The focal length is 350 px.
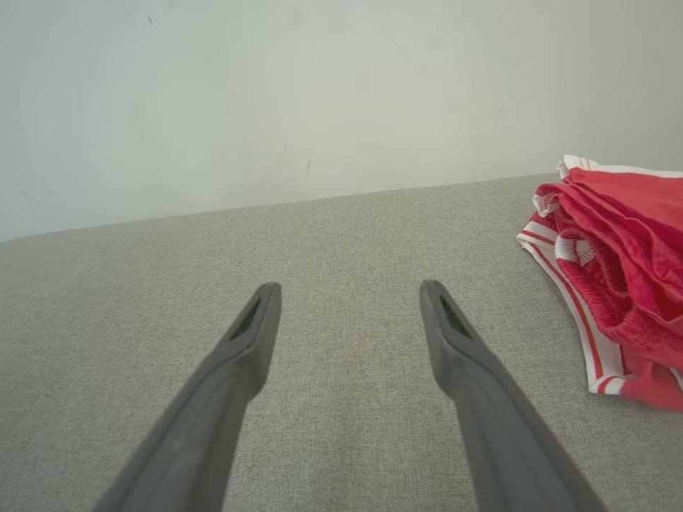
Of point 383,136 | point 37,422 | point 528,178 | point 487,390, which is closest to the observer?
point 487,390

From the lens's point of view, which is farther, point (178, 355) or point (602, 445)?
point (178, 355)

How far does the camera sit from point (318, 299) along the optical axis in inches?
10.94

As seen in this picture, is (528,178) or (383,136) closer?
(528,178)

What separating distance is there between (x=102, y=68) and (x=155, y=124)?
4.09 inches

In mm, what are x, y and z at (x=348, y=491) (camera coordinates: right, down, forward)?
(3, 117, 165)

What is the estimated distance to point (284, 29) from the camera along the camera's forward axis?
0.530 metres

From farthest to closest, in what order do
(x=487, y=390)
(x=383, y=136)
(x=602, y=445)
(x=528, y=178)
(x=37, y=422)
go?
(x=383, y=136)
(x=528, y=178)
(x=37, y=422)
(x=602, y=445)
(x=487, y=390)

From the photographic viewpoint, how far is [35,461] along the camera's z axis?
0.209 m

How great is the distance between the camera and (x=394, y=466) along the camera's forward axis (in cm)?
17.0

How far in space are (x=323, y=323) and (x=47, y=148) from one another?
69.8cm

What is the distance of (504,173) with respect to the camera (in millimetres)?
596

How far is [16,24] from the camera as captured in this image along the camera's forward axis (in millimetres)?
559

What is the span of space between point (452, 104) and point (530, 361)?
1.531 feet

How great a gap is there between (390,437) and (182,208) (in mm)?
637

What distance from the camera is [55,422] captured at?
0.750ft

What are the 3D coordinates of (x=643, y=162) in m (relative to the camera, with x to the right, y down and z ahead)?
(0.505, -0.158, 0.557)

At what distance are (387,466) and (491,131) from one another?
0.548m

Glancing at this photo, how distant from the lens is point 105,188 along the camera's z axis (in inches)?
27.13

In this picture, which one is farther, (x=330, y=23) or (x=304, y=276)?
(x=330, y=23)

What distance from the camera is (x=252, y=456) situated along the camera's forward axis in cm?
18.7

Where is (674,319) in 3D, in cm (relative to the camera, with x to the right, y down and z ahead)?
(15.2, 2.9, 14.6)

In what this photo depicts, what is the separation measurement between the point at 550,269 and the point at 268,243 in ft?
0.863
